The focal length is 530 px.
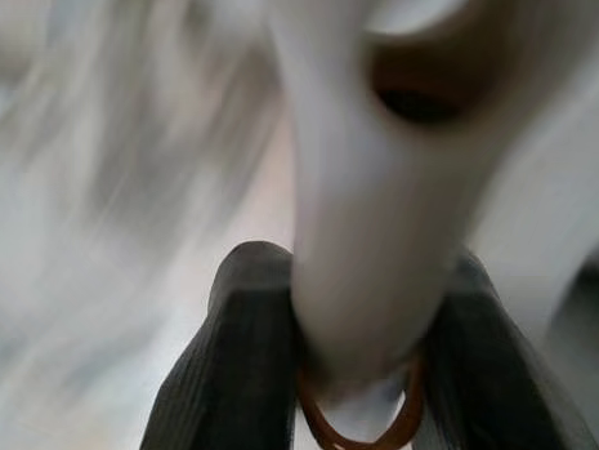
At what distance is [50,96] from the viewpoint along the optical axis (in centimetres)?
67.3

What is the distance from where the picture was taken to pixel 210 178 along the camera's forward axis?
2.163 ft

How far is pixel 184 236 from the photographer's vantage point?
2.191ft

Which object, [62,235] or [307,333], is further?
[62,235]

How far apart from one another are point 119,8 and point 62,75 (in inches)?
4.35

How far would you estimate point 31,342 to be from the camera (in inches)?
27.66

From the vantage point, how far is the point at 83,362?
2.284ft

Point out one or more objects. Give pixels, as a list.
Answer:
- white handle (407, 120)

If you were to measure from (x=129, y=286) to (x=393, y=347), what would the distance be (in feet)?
2.147

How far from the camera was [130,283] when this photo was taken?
0.678 metres

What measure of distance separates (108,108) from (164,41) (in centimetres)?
10.9

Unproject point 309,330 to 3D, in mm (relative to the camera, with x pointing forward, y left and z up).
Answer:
(70, -1, -14)

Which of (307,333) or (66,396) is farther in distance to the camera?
(66,396)

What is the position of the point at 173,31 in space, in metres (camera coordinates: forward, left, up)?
(0.647, 0.154, 0.236)

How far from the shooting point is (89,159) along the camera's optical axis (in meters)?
0.673

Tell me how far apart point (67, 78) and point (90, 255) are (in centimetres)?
22.6

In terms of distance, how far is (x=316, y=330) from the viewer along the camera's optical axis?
0.069 meters
